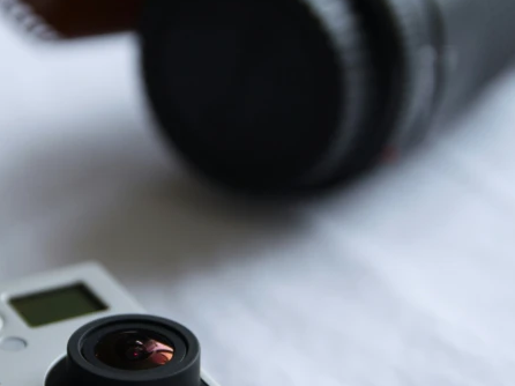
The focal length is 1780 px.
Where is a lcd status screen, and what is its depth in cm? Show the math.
Position in the image: (57, 305)
Opposite edges: (14, 309), (104, 303)
Apparent size = √((104 − 14)² + (309 − 303)²) = 90 px
Actual size ≈ 1.7 cm
Depth = focal length × actual size / apparent size = 1780 × 1.7 / 90 = 33.6 cm
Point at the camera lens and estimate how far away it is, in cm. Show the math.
Position in the image: (128, 373)
Opposite edges: (45, 383), (199, 364)
Apparent size = √((199 − 45)² + (383 − 364)²) = 155 px
Actual size ≈ 2.6 cm
Depth = focal length × actual size / apparent size = 1780 × 2.6 / 155 = 29.9 cm
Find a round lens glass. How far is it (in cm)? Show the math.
Position in the image: (134, 350)
Opposite edges: (96, 349), (173, 350)
Apparent size = √((173 − 96)² + (350 − 349)²) = 77 px
Actual size ≈ 1.3 cm
Depth = focal length × actual size / apparent size = 1780 × 1.3 / 77 = 30.1 cm
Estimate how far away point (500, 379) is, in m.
0.35
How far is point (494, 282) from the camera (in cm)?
39.1
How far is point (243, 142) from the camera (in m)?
0.41
